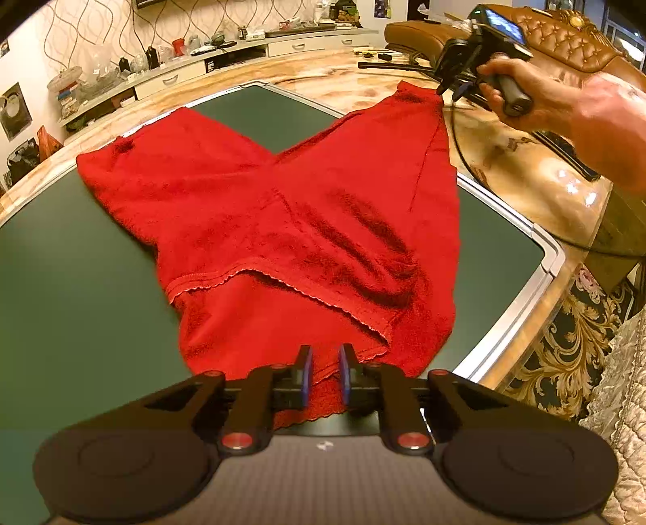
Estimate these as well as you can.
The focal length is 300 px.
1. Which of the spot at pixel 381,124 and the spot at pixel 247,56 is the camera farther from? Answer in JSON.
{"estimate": "spot at pixel 247,56"}
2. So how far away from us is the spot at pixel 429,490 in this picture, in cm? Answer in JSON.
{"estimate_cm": 4.2}
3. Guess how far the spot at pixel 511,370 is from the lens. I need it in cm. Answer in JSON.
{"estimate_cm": 17.5}
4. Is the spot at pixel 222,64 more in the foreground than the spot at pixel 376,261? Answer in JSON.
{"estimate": false}
